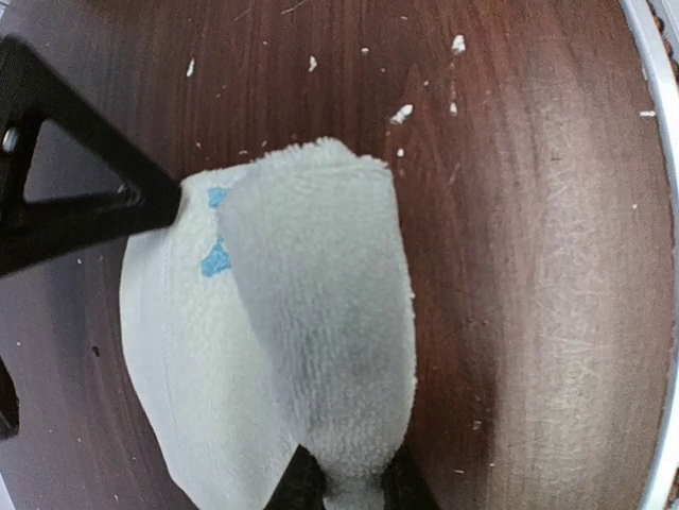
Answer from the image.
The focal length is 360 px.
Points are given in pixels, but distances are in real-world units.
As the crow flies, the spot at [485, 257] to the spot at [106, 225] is 118 millimeters.
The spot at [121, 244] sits 152 millimeters from the camera.
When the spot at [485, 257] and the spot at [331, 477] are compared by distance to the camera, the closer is the spot at [331, 477].
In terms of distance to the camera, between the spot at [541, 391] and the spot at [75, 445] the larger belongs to the spot at [75, 445].
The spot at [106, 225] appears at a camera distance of 95 millimeters.
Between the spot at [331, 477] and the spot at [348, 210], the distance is 74 millimeters.
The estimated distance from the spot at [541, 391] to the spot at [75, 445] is 287 millimeters.
